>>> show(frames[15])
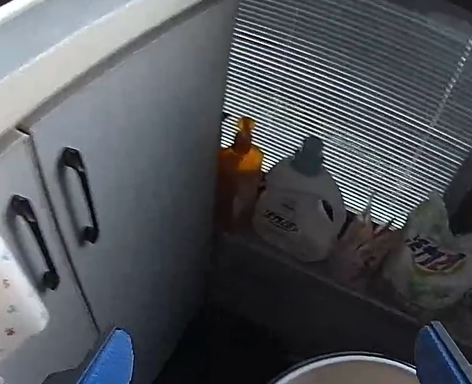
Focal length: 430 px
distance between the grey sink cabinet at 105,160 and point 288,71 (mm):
414
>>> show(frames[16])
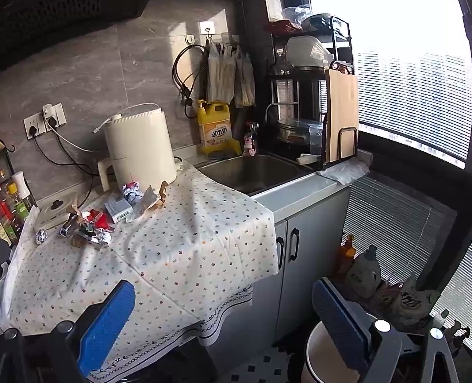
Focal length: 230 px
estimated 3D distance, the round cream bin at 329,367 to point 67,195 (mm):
1130
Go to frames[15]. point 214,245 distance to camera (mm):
875
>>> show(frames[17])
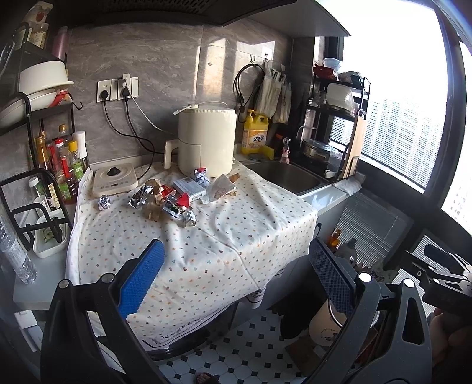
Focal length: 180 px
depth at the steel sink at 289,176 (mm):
946
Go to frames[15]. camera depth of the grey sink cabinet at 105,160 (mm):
398
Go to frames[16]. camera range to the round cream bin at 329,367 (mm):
489
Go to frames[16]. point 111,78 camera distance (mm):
696
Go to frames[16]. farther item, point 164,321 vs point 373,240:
point 373,240
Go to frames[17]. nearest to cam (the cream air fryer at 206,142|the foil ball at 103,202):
foil ball
